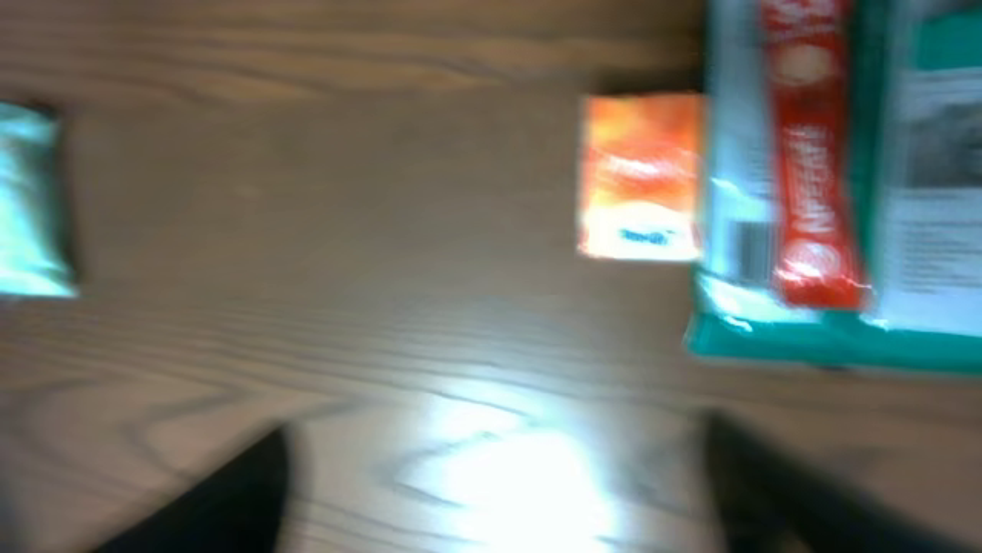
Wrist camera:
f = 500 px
Which side border of the image, left or right, has less space between it and the mint-green pouch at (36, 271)? -> left
Sliding the orange box at (642, 132) straight sideways out of the frame, which way is the longer trip, left or right? -> left
If the hand sits mid-frame, which side of it, left or right, has less room to spare because of the orange box at (642, 132)? -> right
Which side edge, left or right, could the mint-green pouch reach with the shorter sideways trip? -> left
